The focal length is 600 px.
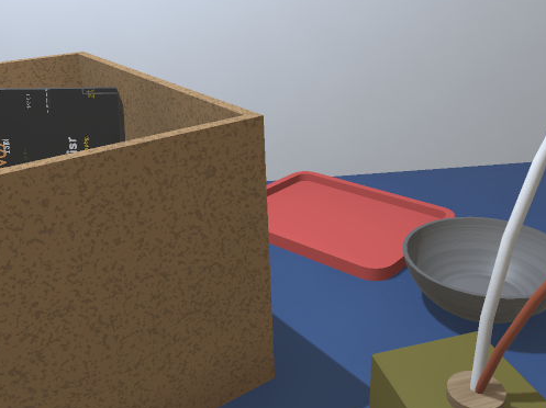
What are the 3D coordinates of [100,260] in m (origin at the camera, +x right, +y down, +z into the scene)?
(-0.079, 0.026, 0.278)

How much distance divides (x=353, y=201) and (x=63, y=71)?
29.9 centimetres

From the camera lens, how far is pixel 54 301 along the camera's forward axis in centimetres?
27.0

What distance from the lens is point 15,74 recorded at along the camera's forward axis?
1.539 feet

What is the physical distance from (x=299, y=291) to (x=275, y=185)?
192 mm

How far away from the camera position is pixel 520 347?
0.393m

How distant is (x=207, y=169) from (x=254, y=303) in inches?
3.59

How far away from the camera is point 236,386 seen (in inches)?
14.08

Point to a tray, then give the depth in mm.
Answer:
(345, 223), 566 mm

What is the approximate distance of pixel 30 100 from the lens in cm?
32.2

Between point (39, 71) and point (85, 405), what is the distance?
0.288 m

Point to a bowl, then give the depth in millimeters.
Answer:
[472, 261], 475 millimeters

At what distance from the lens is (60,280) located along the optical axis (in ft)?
0.883

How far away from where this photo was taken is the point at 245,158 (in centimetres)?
30.8

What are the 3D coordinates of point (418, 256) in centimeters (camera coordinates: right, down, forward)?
(11.2, 4.0, 45.9)

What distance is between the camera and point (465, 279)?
0.465m

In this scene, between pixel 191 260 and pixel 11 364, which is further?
pixel 191 260
